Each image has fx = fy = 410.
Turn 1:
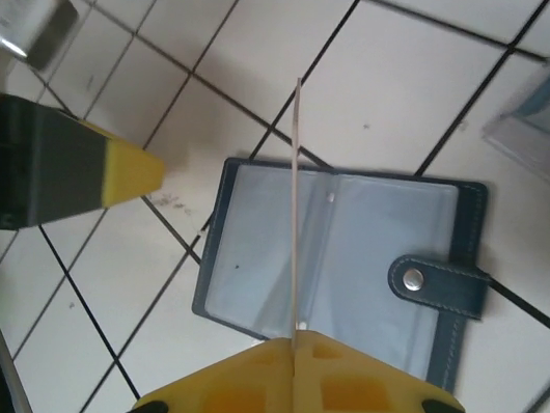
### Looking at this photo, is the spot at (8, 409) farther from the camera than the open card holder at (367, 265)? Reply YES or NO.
YES

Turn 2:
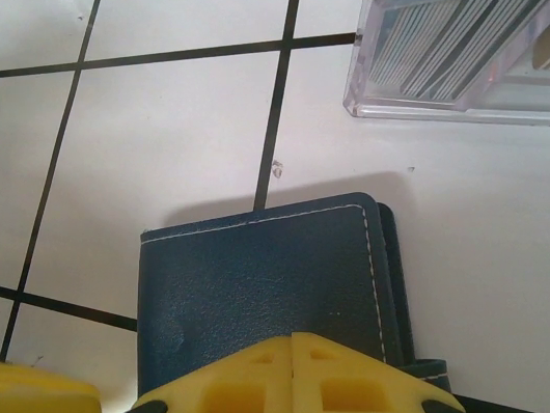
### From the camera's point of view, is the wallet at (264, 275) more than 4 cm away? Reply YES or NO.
YES

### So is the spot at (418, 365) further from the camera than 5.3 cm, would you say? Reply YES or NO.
YES

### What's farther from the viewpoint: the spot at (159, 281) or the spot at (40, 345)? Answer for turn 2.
The spot at (40, 345) is further away.

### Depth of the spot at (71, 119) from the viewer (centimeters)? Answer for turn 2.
17.5 cm, roughly.

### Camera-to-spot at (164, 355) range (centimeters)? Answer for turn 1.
I'd say 27.5 cm.

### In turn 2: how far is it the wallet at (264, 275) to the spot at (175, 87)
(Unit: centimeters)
About 8.6 cm apart.

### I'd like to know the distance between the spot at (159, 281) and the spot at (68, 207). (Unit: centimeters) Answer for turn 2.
Roughly 6.7 cm in a straight line.

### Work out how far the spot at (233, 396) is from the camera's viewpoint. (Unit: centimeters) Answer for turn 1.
It's about 7.1 cm away.

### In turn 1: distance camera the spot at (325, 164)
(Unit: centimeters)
It's roughly 24.2 cm from the lens.

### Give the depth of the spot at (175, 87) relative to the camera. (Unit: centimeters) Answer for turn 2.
Roughly 15.5 cm.

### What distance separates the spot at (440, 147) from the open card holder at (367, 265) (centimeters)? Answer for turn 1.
Approximately 7.1 cm.

